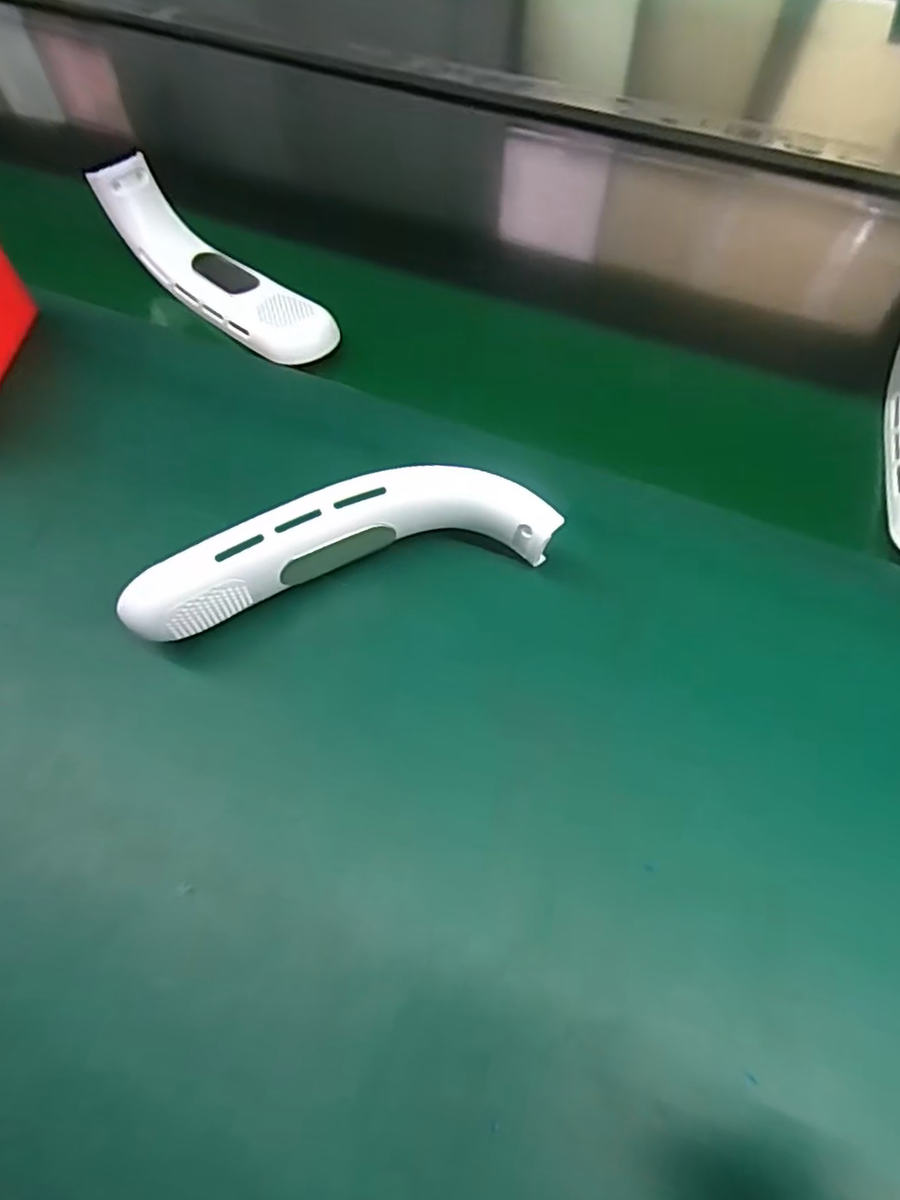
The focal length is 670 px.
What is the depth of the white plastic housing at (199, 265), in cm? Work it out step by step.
Endpoints: (91, 171), (317, 362)
Physical size: about 19.4 cm
Apparent size = sqrt((317 - 91)^2 + (362 - 171)^2) = 296 px
Distance = focal length * physical size / apparent size = 670 * 19.4 / 296 = 43.9 cm
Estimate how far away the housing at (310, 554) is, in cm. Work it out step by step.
Endpoints: (117, 603), (556, 510)
Physical size: about 21.6 cm
Apparent size = sqrt((556 - 117)^2 + (603 - 510)^2) = 449 px
Distance = focal length * physical size / apparent size = 670 * 21.6 / 449 = 32.2 cm
